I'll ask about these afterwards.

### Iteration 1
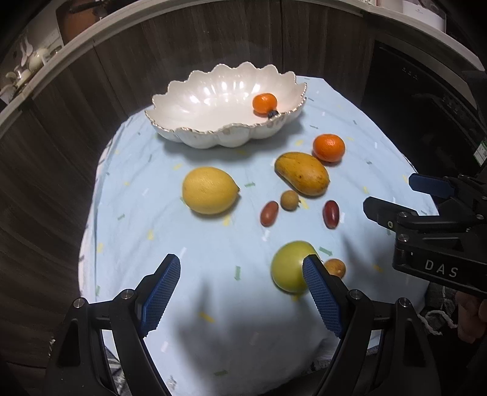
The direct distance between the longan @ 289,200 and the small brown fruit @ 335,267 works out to 9.0 centimetres.
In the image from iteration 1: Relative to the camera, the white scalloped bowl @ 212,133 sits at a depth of 21.9 centimetres.

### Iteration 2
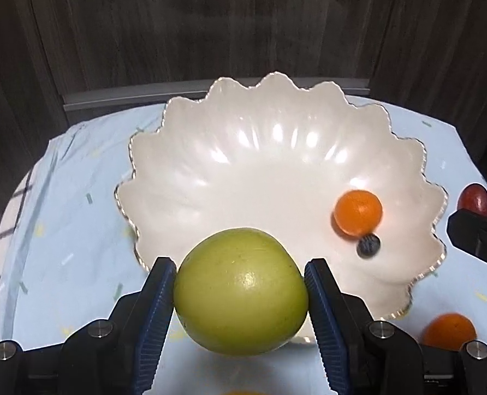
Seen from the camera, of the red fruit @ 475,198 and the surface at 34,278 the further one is the surface at 34,278.
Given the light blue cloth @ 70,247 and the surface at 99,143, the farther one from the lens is the surface at 99,143.

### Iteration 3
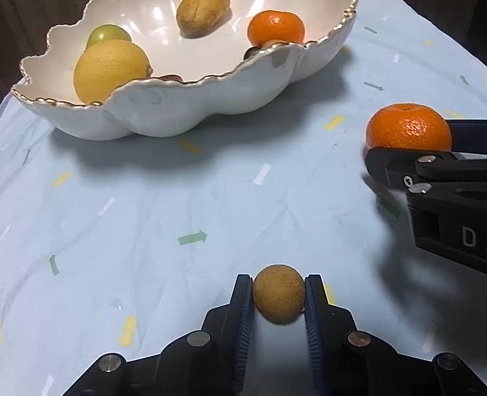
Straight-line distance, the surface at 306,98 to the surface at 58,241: 19.0 centimetres.
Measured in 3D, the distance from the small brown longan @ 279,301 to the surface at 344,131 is 11.7 centimetres.
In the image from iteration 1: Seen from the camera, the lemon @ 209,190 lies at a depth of 18.9 centimetres.

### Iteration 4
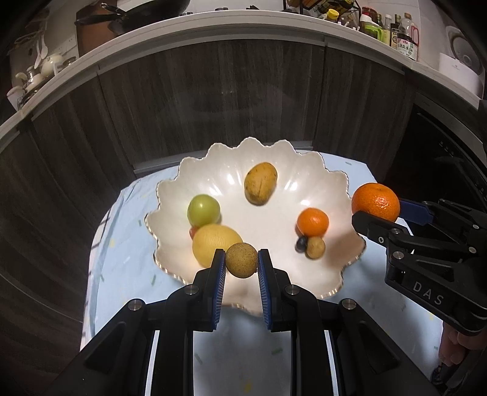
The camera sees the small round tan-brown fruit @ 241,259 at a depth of 10.9 centimetres.
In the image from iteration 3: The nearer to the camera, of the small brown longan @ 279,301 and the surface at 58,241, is the small brown longan @ 279,301.
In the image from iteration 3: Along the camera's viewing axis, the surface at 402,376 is 5.4 centimetres out.

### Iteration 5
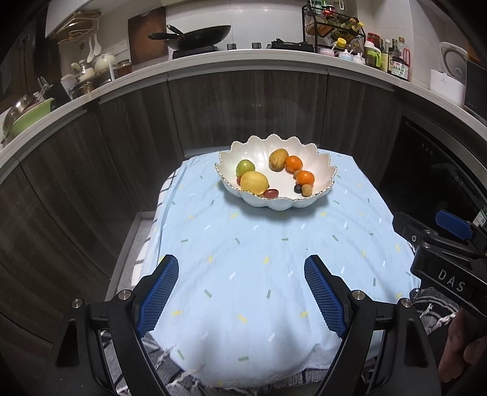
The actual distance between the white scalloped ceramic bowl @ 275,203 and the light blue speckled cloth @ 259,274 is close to 13.0 centimetres.
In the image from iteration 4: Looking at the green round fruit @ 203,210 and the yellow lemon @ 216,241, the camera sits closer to the yellow lemon.
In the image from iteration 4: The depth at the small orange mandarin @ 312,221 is 23.2 centimetres.
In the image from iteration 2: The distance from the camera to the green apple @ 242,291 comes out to 9.8 centimetres.
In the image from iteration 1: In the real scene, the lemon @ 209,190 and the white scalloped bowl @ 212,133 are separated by 7.9 centimetres, point to point.
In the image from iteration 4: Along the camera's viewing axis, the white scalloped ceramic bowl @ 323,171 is 28.1 centimetres out.
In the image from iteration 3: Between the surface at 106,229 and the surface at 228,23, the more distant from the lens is the surface at 228,23.
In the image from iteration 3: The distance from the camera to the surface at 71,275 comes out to 14.2 centimetres.
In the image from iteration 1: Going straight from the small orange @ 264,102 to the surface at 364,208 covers 24.8 centimetres.
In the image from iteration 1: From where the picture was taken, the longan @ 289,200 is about 20.6 centimetres away.
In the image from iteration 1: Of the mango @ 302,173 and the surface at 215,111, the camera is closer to the mango @ 302,173.
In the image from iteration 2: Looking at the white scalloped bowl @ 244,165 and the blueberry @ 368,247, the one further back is the white scalloped bowl.
